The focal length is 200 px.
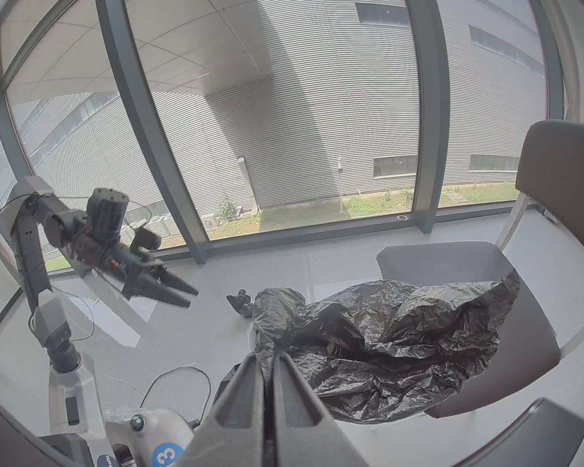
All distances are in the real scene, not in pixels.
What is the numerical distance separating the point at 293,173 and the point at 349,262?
0.56 m

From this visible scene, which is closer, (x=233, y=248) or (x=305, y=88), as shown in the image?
(x=305, y=88)

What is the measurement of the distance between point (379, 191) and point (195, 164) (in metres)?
1.05

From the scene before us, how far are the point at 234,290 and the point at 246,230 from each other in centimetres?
42.5

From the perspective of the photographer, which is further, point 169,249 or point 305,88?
point 169,249

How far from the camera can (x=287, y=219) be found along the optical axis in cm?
122.6

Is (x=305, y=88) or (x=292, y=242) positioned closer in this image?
(x=305, y=88)

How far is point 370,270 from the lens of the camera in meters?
0.95

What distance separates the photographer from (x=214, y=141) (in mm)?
951

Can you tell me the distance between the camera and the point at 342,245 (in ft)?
3.76

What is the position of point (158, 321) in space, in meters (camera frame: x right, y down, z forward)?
(-0.695, 0.461, 0.836)

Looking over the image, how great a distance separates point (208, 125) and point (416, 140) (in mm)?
1079

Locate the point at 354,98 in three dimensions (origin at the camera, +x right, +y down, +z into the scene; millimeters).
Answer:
(306, -635, 834)

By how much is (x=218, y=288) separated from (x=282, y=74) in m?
1.12

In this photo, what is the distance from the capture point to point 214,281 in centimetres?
105.2

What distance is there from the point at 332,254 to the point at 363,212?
33.3cm

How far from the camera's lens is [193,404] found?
513 mm

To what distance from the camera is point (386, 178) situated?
1.06 m

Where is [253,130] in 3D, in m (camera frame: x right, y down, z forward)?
(-0.185, -0.522, 0.931)

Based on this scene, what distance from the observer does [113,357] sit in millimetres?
642

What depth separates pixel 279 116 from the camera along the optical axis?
89.6cm
